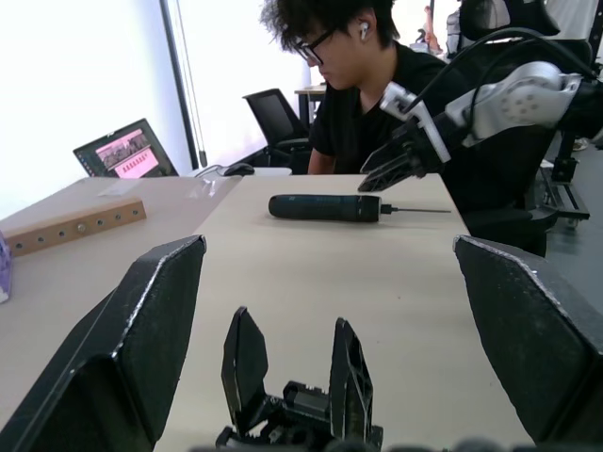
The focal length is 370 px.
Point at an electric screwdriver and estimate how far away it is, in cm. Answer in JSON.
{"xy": [352, 207], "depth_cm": 54.6}
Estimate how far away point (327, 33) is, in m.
0.695
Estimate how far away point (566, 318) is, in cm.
6.1
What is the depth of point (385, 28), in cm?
73.3
